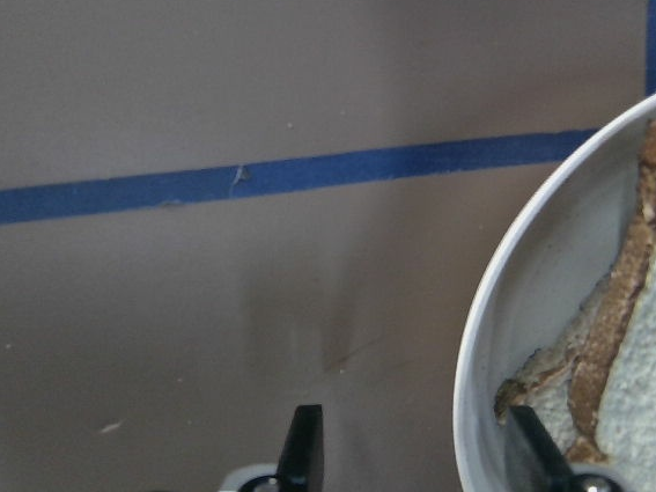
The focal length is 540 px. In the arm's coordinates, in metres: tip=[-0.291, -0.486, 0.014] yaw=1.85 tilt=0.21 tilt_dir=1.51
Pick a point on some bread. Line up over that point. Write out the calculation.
Bread: pixel (639, 398)
Going straight down, the gripper lands at: (392, 396)
Error right in the picture ≈ 0.067 m
Error up in the picture ≈ 0.010 m
Picture right, in the arm's axes = (cos(yaw), sin(yaw)) = (cos(1.85), sin(1.85)) = (-0.276, 0.961)
Picture up, in the arm's axes = (-sin(yaw), cos(yaw)) = (-0.961, -0.276)
Move = error right · picture right + error up · picture up = 0.067 · (-0.276, 0.961) + 0.010 · (-0.961, -0.276) = (-0.028, 0.062) m
New position = tip + move = (-0.291, -0.486) + (-0.028, 0.062) = (-0.319, -0.424) m
Distance to move = √((-0.028)² + 0.062²) = 0.068 m
Lined up before moving (within 0.02 m)? 0.068 ≥ 0.02, so no
